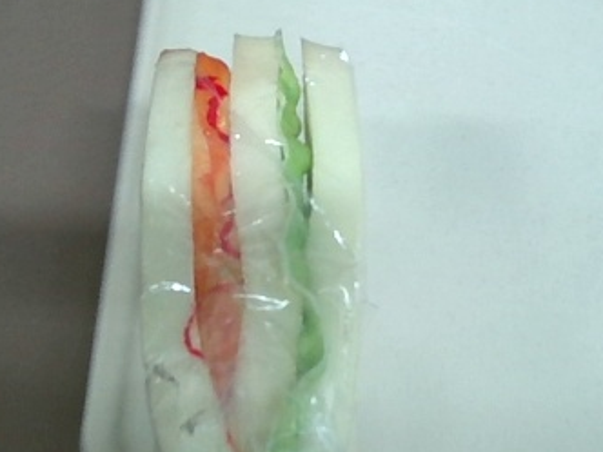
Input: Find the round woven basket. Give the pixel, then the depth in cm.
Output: I can't tell, because I don't see any round woven basket.
Input: The surface at (451, 15) or the sandwich at pixel (251, 311): which one is farther away from the camera?
Output: Between the surface at (451, 15) and the sandwich at pixel (251, 311), the one lying at greater depth is the surface at (451, 15).
Input: Tell me if the surface at (88, 365) is beyond 50 cm from the camera. (Y/N)
Output: N
